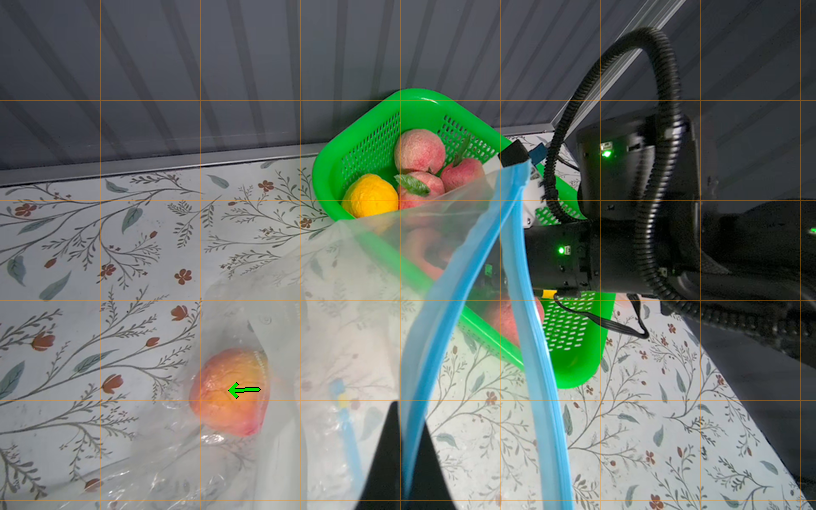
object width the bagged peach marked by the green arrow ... 6.8 cm
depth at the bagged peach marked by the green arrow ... 25.6 cm
